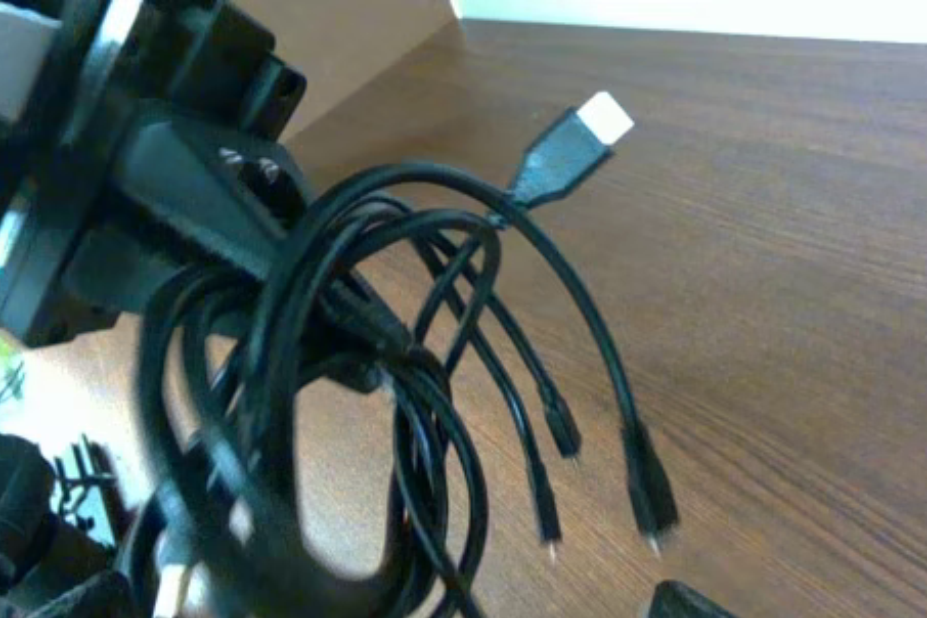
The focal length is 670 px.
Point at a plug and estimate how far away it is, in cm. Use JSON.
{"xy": [567, 154], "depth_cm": 18.3}
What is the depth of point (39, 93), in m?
0.146
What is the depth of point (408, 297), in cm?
59.3
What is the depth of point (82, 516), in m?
0.548
